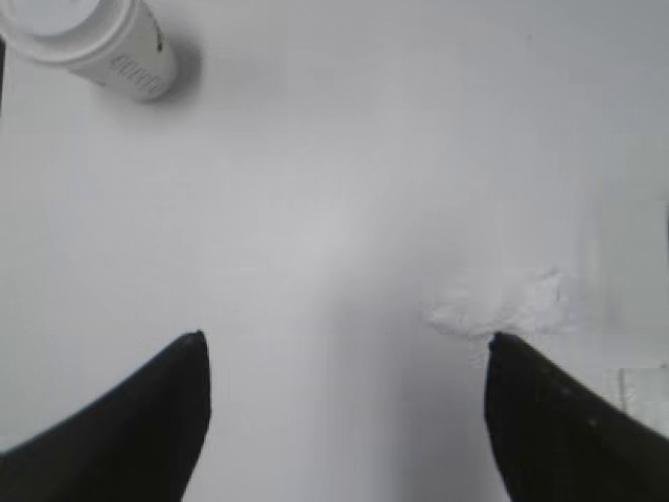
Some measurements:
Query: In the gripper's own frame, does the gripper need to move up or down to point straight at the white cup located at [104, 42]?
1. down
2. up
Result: 2
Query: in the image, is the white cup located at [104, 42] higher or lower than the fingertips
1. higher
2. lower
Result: 1
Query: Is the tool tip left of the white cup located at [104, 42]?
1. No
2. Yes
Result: 1
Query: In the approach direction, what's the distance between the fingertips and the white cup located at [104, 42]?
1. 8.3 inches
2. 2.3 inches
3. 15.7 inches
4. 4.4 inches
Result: 1
